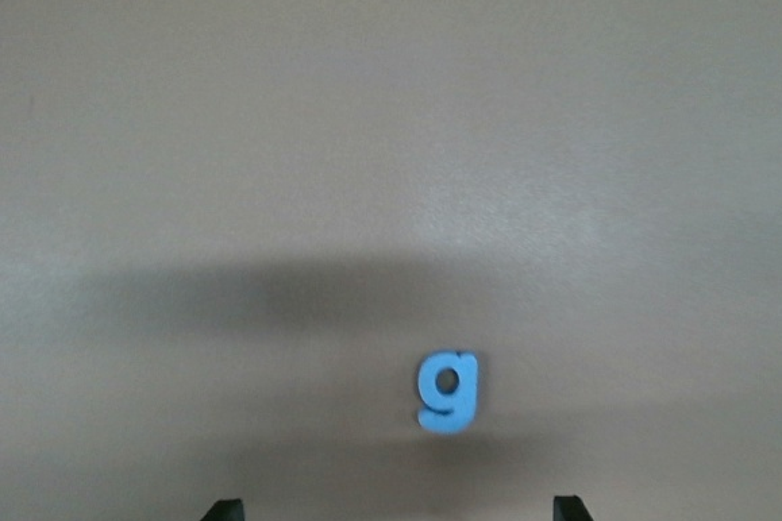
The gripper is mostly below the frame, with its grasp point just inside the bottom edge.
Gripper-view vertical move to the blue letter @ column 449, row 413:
Up
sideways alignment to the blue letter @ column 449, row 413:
Right by 17 mm
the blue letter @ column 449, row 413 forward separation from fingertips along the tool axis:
56 mm
